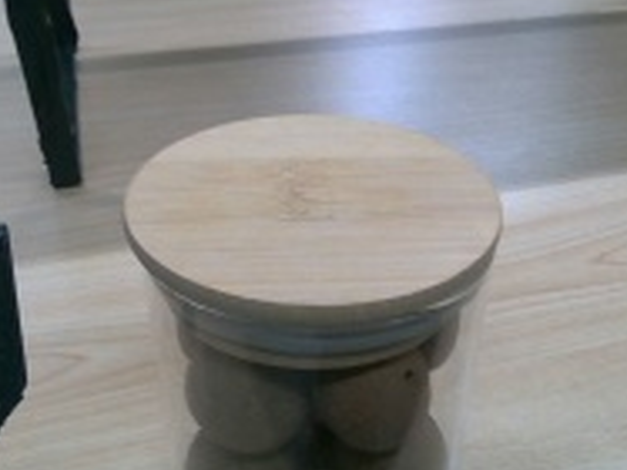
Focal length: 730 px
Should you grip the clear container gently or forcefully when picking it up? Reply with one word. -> Gently
Depth reading at the flat bamboo lid seen at [313, 213], in m? Answer in JSON. -> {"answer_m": 0.119}
Find the distance between the round brown balls seen at [253, 404] and the camera. Give it in m. Answer in JSON. -> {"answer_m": 0.114}
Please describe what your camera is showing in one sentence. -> A clear jar with a round wooden lid, holding several brownish round objects, stands on a pale wood-grain surface, with dark gripper-like parts at the left edge.
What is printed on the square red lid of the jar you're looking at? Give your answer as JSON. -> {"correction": "The lid is not square or red; it is round and light wood-coloured, with no clear printing on it."}
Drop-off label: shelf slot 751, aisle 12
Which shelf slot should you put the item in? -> It should go in shelf slot 751.
